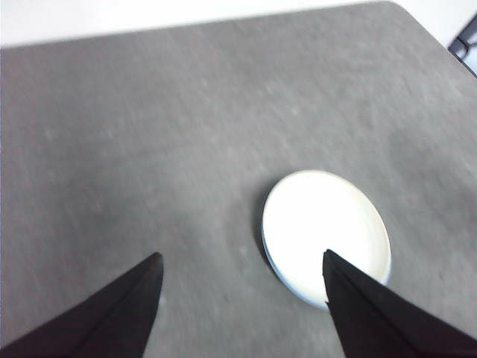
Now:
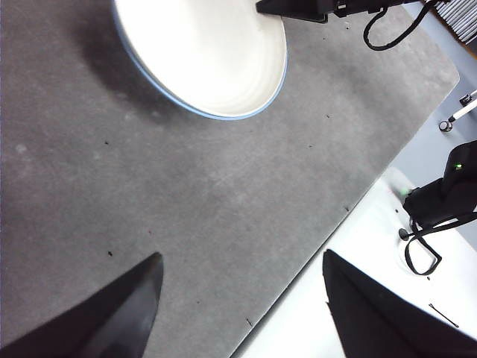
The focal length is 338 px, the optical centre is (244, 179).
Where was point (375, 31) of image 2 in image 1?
out of view
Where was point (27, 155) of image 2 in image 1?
[165, 312]
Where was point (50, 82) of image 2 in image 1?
[191, 243]
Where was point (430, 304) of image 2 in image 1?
out of view
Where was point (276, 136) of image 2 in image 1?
hidden
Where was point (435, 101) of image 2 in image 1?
out of view
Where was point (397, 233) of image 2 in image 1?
out of view
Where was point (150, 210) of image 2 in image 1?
out of view
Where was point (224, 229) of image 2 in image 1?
out of view
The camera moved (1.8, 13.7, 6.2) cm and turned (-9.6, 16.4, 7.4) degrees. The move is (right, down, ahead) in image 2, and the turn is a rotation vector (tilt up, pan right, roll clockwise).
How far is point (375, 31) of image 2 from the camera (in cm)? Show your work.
In image 1: out of view, so can't triangulate
Estimated depth ≈ 76.8 cm
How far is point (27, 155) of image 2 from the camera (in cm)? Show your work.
In image 1: (165, 312)
Lens distortion: small
With the camera's turn undone = (165, 312) rotated by (9.6, -16.4, -7.4) degrees = (77, 276)
Parallax in y = 276 - 155 = 121 px
Pixels from centre = 276 - 179 = 97 px
Depth = (focal length * move down - pixels from centre * move ahead) / parallax = (338 * 13.7 - 97 * 6.2) / 121 = (4630.6 - 601.4) / 121 = 4029.2 / 121 = 33.3 cm
